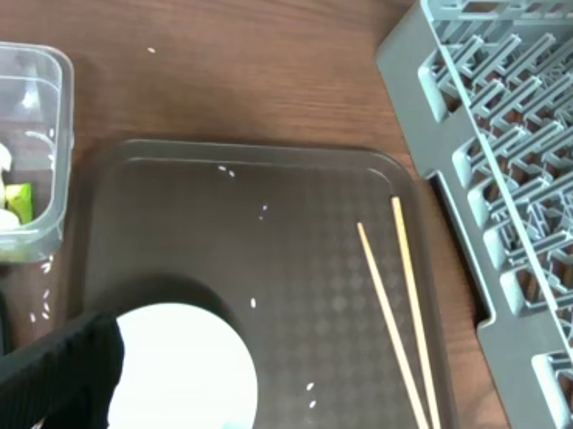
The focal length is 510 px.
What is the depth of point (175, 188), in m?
0.422
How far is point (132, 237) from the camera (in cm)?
39.3
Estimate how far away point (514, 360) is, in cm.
43.5
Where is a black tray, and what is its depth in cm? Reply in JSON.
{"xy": [180, 240], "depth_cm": 40.6}
